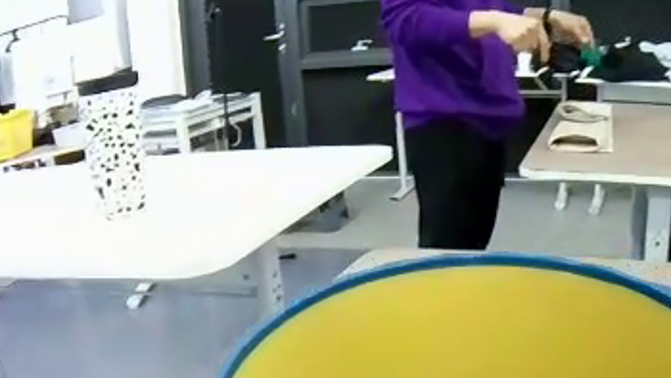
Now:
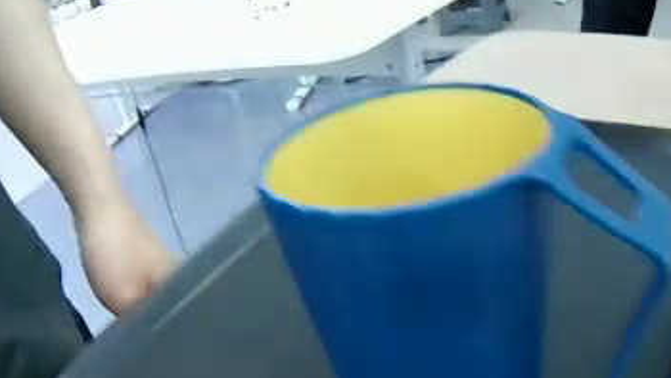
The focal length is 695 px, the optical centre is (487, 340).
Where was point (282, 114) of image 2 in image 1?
[124, 310]
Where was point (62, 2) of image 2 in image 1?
out of view
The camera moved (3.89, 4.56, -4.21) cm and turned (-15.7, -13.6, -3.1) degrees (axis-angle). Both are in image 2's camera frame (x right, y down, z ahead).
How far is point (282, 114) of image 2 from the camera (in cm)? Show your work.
In image 1: (124, 310)
Lens distortion: too large to triangulate
Depth ≈ 286.7 cm
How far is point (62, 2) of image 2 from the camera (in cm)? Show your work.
In image 1: out of view, so can't triangulate
Depth ≈ 247.9 cm
